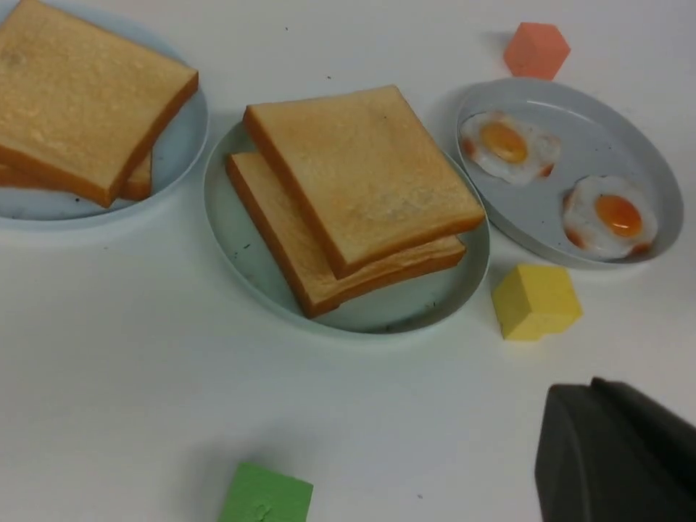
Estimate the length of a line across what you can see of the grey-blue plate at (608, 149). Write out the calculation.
Real size: about 18.4 cm
Opposite edges: (457, 115), (676, 239)
Size in pixels = sqrt((676 - 457)^2 + (239 - 115)^2) = 252 px
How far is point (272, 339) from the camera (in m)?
0.356
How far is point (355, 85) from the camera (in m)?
0.506
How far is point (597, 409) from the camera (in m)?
0.103
